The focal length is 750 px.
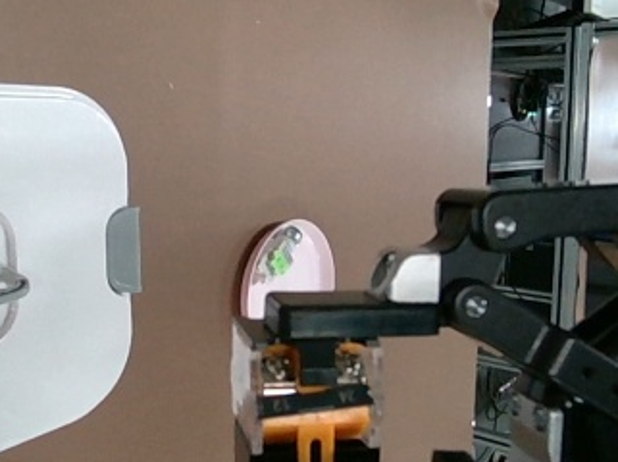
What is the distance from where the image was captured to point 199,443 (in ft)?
2.804

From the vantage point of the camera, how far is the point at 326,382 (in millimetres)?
169

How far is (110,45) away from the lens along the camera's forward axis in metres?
0.696

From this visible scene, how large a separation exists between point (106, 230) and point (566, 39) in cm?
173.5

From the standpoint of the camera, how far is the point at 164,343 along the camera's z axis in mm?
794

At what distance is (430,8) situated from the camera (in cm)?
121.0

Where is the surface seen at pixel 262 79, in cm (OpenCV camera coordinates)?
(-5.6, -18.1, 88.4)

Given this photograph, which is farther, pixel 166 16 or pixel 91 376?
pixel 166 16

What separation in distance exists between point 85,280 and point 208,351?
13.97 inches

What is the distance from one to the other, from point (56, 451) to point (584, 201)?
24.99 inches

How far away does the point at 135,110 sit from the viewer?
2.396 feet

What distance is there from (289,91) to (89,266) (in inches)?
18.75

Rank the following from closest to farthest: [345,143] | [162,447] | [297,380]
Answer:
1. [297,380]
2. [162,447]
3. [345,143]

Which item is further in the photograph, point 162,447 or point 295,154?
point 295,154

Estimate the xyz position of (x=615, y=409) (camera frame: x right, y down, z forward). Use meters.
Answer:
(0.070, 0.041, 0.178)

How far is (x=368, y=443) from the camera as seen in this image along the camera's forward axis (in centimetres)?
17.2

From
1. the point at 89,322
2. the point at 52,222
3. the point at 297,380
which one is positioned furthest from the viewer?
the point at 89,322

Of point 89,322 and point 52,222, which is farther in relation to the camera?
point 89,322

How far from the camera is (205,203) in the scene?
82.5 centimetres

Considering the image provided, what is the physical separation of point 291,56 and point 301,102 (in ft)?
0.197

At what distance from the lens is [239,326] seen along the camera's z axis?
186mm

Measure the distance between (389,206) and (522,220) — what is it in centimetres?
99.1

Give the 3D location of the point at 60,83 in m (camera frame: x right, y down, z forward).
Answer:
(-0.224, -0.133, 0.654)
